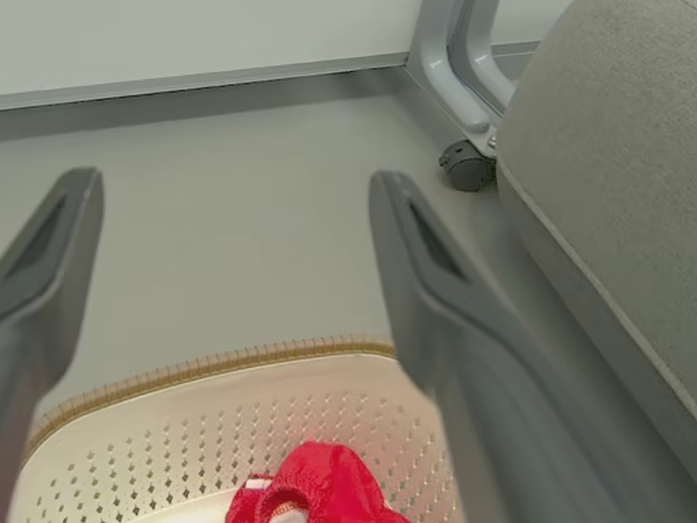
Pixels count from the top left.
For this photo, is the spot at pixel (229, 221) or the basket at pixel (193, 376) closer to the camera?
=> basket at pixel (193, 376)
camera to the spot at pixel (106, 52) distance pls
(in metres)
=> 0.684
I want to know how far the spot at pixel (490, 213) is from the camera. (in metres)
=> 0.805
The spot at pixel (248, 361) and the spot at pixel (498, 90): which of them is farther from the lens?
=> spot at pixel (498, 90)
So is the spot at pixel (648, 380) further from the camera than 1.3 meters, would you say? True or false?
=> false
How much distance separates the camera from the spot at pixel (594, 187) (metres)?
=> 0.577
